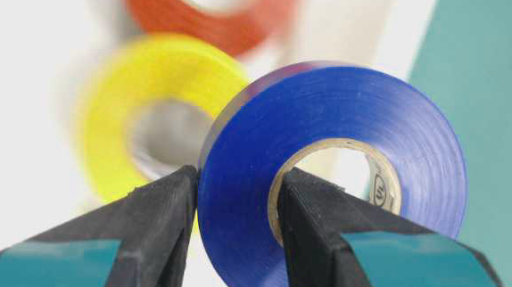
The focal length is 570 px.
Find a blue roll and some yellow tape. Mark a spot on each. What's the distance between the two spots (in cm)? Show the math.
Blue roll: at (302, 104), depth ≈ 13.2 cm
Yellow tape: at (161, 67), depth ≈ 20.9 cm
Difference across the image ≈ 4.6 cm
Depth difference = 20.9 - 13.2 = 7.7 cm
Straight-line distance = √(difference across the image² + depth difference²) = √(4.6² + 7.7²) = 9.0 cm
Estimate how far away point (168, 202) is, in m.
0.115
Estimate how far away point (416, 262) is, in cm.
7.9
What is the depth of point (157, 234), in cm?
9.9
